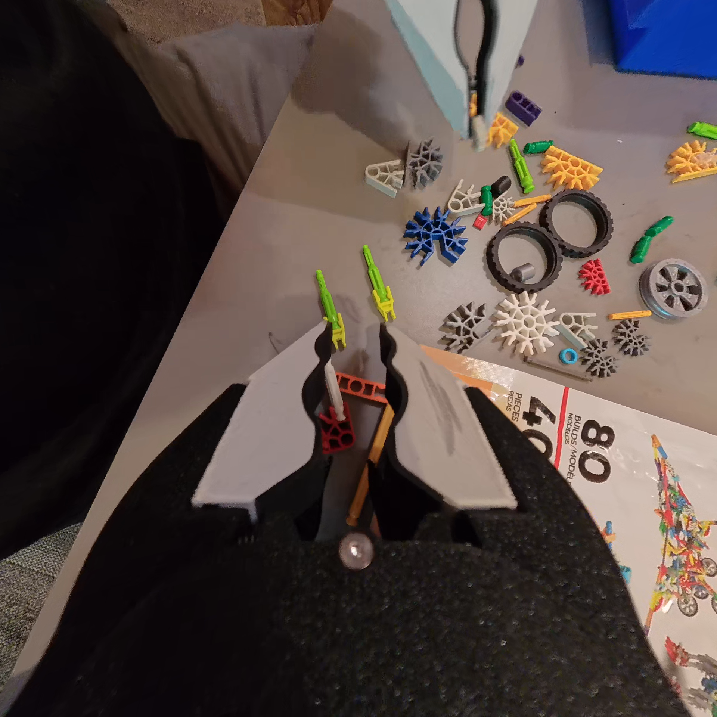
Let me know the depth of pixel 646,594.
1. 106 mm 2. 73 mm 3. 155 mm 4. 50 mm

3.

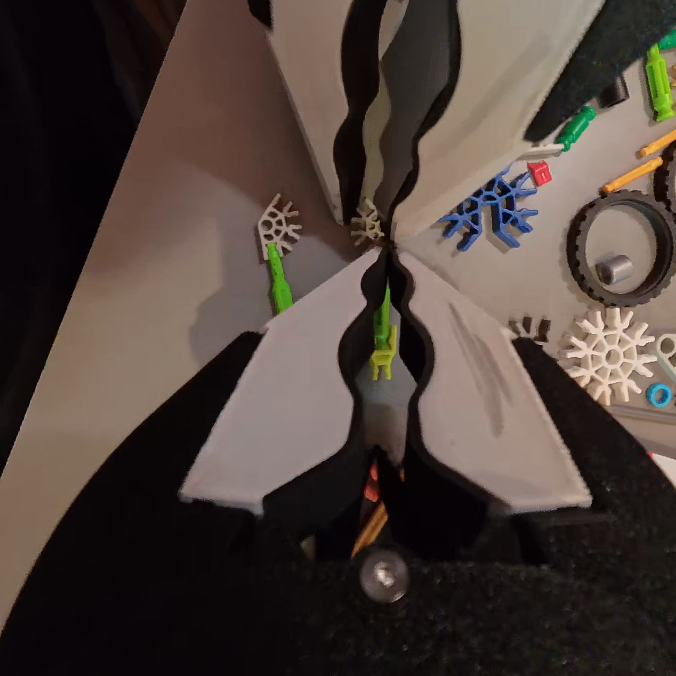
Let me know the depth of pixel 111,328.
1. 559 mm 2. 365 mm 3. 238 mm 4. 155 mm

4.

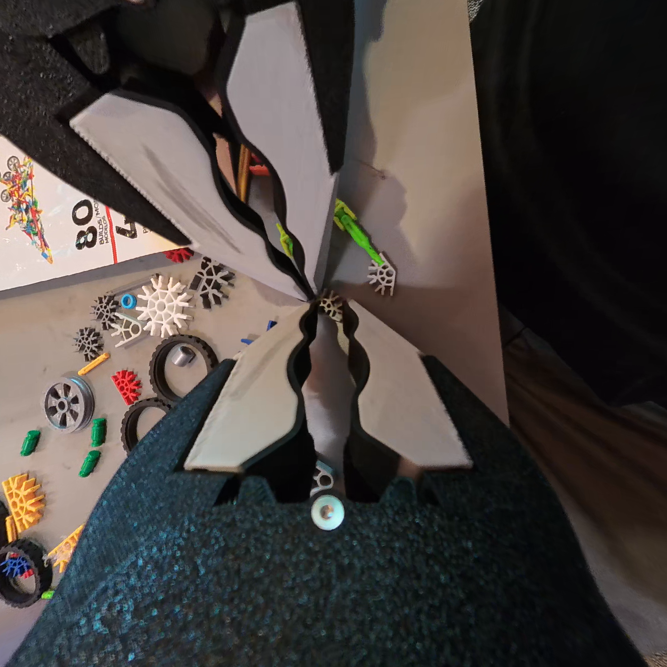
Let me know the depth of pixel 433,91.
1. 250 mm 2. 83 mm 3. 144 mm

3.

